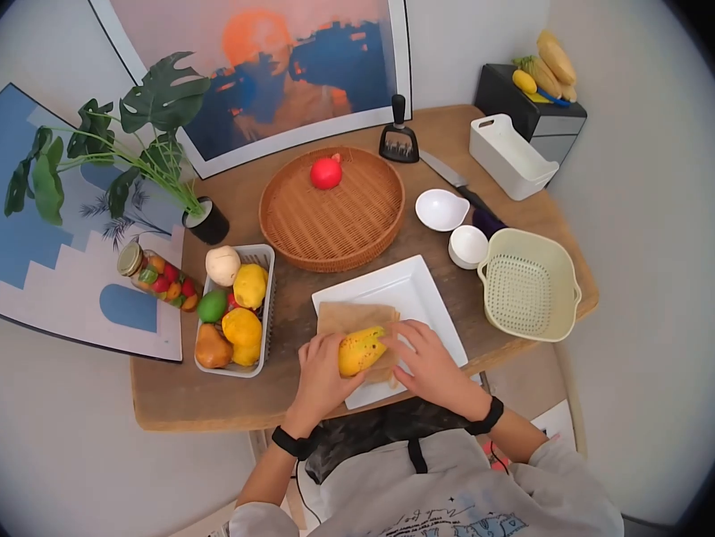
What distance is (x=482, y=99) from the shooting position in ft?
2.322

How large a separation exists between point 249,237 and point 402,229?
0.382 meters

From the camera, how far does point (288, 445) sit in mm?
330

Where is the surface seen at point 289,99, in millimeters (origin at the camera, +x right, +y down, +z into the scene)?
(-174, -453, 618)

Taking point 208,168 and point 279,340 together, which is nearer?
point 279,340

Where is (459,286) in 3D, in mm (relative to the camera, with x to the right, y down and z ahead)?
(212, 37, 542)

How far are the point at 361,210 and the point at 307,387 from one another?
411 millimetres

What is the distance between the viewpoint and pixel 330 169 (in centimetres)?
63.7

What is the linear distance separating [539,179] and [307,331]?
661 millimetres

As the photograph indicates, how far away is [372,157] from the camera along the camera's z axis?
26.84 inches

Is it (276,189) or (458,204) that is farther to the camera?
(276,189)

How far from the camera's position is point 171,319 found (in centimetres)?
54.4

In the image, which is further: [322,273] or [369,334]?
[322,273]

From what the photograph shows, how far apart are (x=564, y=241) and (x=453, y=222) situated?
0.342 metres

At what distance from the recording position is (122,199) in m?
0.474

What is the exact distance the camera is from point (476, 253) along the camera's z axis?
514 millimetres

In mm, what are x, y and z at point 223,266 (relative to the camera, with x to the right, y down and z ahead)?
(-257, -4, 484)

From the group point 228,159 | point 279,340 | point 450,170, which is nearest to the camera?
point 279,340

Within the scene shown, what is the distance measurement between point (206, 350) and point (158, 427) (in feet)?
1.104

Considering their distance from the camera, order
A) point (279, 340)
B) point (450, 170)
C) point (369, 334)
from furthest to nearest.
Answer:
point (450, 170), point (279, 340), point (369, 334)

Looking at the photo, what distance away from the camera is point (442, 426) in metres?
0.488

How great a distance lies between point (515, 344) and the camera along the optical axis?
0.476 metres

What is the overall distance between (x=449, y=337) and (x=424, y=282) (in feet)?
0.383
